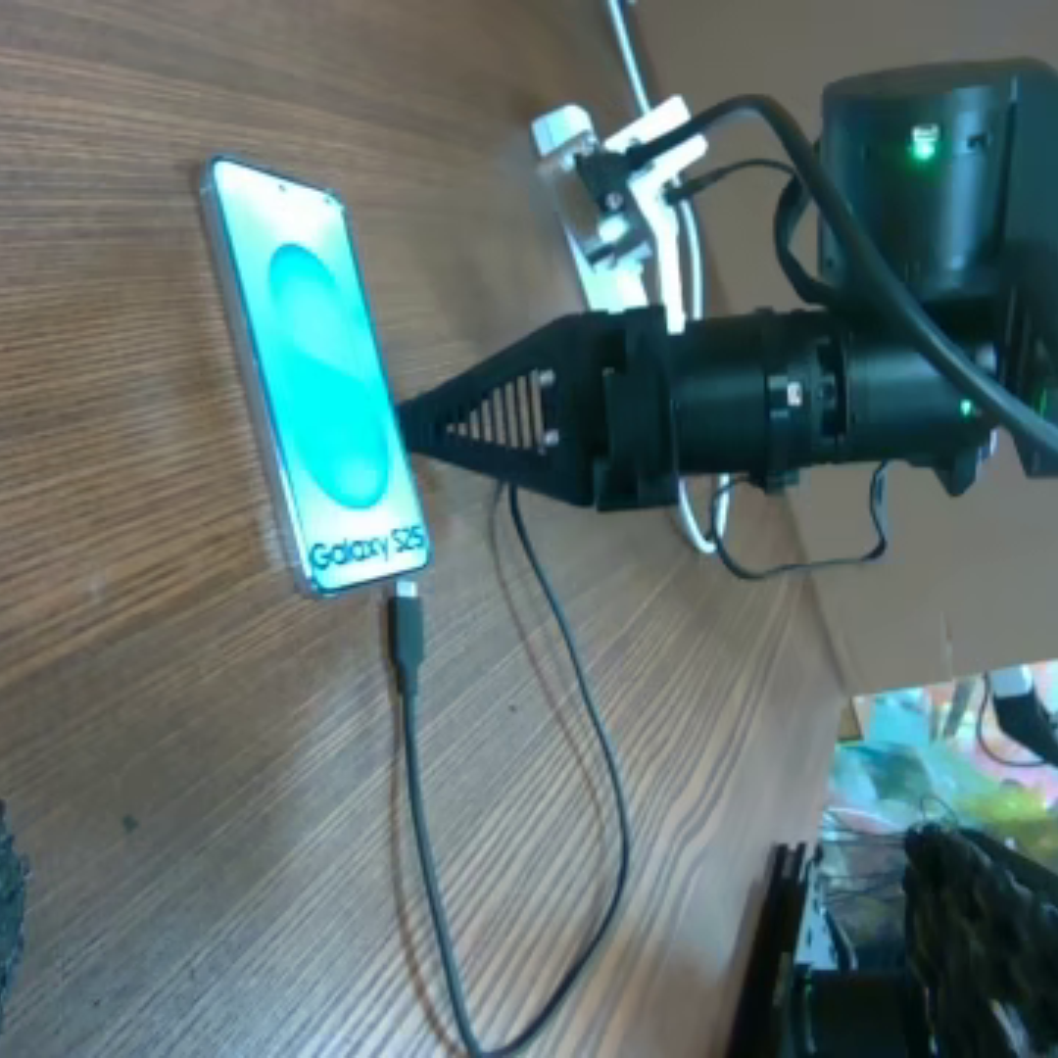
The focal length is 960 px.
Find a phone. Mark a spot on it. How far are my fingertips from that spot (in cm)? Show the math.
Where the fingertips would meet: pixel (474, 870), depth ~ 9.5 cm
Phone: pixel (348, 504), depth ~ 31.9 cm
Forward = object depth - fingertip depth = 31.9 - 9.5 = 22.4 cm
Right of the fingertips ~ -4.4 cm
Down from the fingertips ~ -4.3 cm
Straight-line distance = sqrt(forward**2 + right**2 + down**2) = sqrt(22.4**2 + (-4.4)**2 + (-4.3)**2) = 23.2 cm
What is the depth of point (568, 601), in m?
0.47
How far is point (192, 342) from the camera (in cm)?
28.7
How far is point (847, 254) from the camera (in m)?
0.29
